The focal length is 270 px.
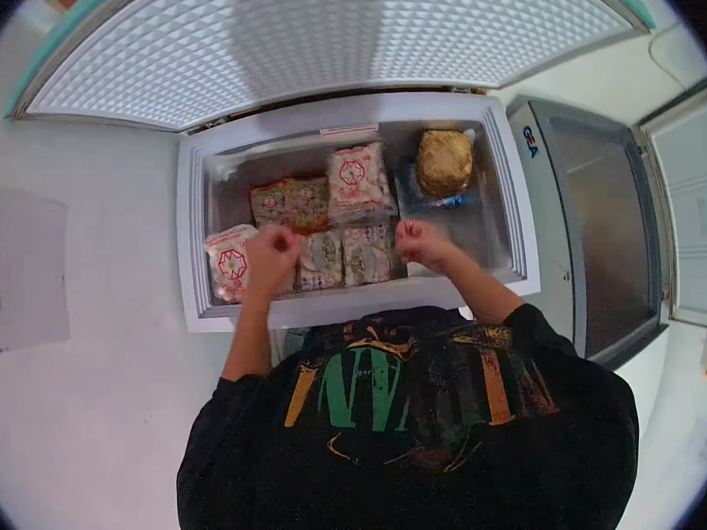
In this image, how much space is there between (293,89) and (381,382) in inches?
22.87

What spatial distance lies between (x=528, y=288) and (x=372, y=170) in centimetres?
51.5

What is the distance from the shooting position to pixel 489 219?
2.235 feet

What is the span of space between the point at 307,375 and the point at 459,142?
66.9cm

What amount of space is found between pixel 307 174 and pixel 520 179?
680mm

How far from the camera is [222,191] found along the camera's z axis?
982 millimetres

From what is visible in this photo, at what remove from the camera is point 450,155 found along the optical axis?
2.096 ft

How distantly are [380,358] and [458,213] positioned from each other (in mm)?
884

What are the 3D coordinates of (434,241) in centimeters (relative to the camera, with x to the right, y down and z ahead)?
(12.3, -3.5, 39.8)

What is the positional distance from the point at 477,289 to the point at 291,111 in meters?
0.59

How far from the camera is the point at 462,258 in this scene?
376 mm

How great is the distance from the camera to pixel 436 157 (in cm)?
64.9

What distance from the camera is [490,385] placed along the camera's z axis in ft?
0.61

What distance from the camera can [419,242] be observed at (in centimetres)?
40.6

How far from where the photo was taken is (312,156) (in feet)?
2.92

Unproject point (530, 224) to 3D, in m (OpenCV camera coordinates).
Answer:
(0.425, -0.099, 0.548)

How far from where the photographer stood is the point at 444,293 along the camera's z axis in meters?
0.54

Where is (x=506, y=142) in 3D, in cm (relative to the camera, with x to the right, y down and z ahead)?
(38.8, -31.0, 55.7)
